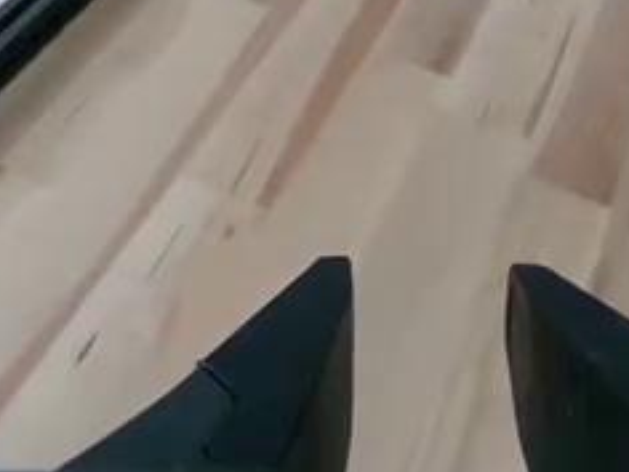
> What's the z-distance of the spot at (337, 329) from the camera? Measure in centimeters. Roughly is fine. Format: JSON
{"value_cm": 9}
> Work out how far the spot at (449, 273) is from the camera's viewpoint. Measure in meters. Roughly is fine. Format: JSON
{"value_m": 0.36}
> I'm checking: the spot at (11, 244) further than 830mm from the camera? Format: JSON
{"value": false}
